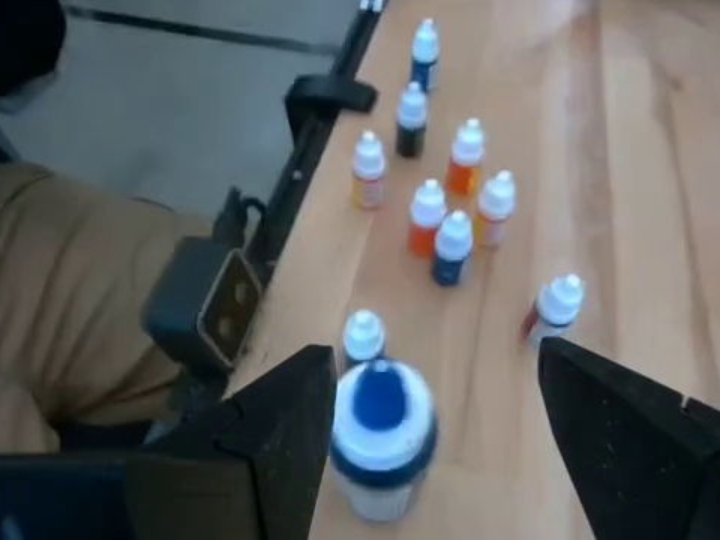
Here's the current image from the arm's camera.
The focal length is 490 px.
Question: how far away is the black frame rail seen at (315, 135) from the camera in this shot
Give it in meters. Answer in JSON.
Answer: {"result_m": 0.331}

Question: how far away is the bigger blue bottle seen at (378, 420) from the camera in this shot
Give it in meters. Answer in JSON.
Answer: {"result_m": 0.129}

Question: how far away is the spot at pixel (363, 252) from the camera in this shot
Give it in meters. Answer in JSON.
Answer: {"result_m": 0.274}

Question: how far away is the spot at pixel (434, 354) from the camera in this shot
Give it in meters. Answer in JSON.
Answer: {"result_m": 0.239}

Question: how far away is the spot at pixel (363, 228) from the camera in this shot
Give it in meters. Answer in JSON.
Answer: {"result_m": 0.283}

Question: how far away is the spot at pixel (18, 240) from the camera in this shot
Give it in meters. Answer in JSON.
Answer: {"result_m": 0.534}

